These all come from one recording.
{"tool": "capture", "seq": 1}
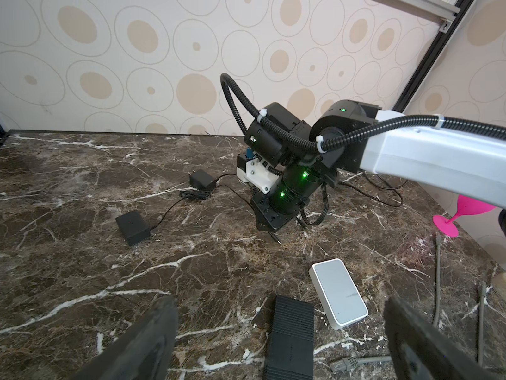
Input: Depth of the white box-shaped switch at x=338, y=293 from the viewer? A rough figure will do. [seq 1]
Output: around 382 mm
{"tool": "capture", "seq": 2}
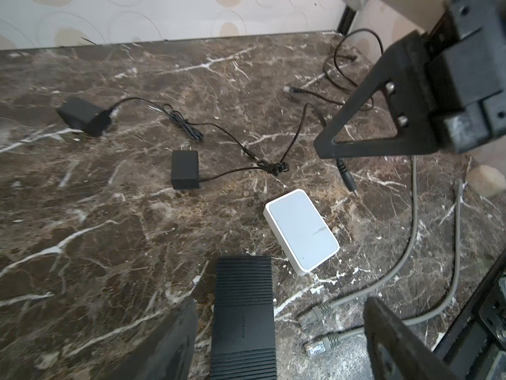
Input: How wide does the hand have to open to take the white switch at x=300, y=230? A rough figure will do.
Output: around 74 mm
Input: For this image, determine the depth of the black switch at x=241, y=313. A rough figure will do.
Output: around 231 mm
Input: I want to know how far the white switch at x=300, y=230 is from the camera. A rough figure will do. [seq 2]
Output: around 298 mm
